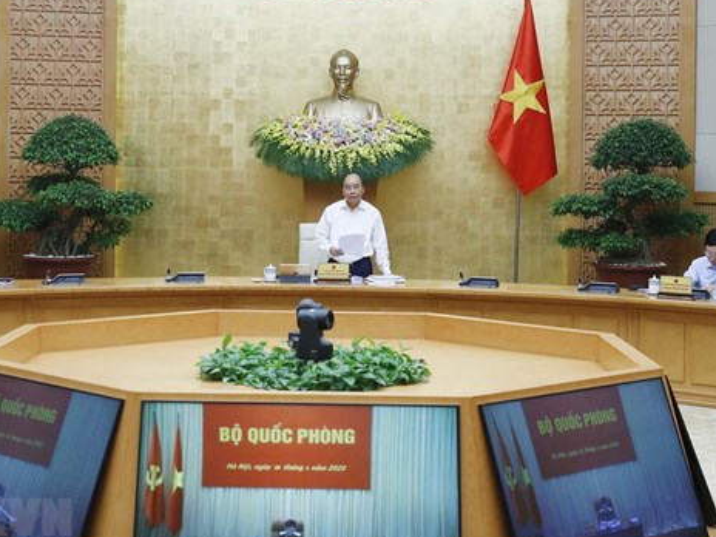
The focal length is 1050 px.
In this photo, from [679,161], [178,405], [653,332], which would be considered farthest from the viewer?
[679,161]

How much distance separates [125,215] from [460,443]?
21.1 feet

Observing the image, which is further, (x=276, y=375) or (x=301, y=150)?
(x=301, y=150)

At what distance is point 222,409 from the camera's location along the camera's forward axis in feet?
9.52

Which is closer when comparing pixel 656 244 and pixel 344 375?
pixel 344 375

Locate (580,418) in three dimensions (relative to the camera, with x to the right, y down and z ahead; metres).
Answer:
(0.67, 0.45, 3.16)

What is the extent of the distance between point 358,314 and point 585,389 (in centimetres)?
155

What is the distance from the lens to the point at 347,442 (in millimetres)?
2890

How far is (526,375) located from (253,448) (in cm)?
112

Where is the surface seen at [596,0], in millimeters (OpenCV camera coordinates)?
(2100, -2359, 9241)

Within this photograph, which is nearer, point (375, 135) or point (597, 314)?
point (597, 314)

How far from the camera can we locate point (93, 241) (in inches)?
339

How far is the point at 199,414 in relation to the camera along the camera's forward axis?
114 inches

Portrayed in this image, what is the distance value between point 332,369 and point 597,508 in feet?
2.90

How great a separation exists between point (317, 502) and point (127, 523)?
0.52 m

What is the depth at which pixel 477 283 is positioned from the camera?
286 inches

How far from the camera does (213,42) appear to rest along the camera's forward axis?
9583mm

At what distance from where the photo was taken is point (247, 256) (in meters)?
9.70

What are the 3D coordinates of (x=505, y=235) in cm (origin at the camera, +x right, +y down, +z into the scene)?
(135, -30, 962)

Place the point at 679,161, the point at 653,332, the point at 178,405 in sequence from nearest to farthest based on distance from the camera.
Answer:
the point at 178,405 → the point at 653,332 → the point at 679,161

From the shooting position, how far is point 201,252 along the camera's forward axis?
967cm

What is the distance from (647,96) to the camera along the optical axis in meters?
9.11

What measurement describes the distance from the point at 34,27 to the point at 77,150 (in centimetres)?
152
